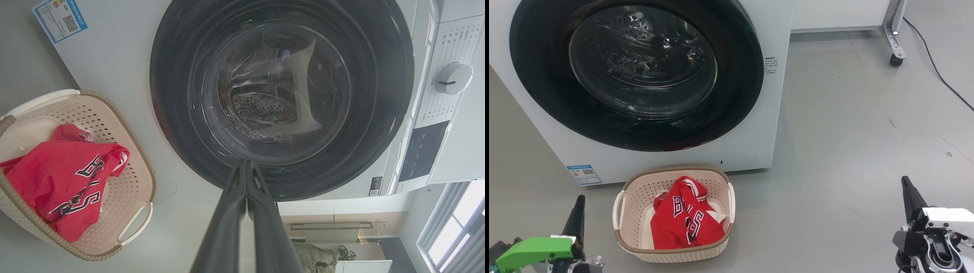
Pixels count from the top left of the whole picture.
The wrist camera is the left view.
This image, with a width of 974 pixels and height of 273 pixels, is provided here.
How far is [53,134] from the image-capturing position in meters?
0.331

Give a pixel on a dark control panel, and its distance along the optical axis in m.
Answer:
[422, 151], 0.361 m

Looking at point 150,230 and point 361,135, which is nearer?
point 361,135

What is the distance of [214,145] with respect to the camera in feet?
1.350

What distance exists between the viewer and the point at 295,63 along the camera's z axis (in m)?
0.340

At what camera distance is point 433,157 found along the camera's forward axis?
0.370 meters

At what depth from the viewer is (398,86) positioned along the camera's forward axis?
25.6cm

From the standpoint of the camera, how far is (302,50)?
32.1 centimetres

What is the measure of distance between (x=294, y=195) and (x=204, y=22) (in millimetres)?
377

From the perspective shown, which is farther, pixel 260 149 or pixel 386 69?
pixel 260 149

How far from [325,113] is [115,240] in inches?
19.12

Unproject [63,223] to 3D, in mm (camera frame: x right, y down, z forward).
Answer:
(-304, 129, 296)

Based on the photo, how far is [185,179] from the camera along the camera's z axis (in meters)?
0.471

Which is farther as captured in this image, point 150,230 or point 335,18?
point 150,230

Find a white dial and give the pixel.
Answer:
(452, 78)

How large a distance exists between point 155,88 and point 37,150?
0.236 m

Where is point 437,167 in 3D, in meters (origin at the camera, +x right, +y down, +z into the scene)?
(0.428, 0.045, 0.387)

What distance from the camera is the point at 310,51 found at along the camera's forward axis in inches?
12.76

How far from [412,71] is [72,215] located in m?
0.594
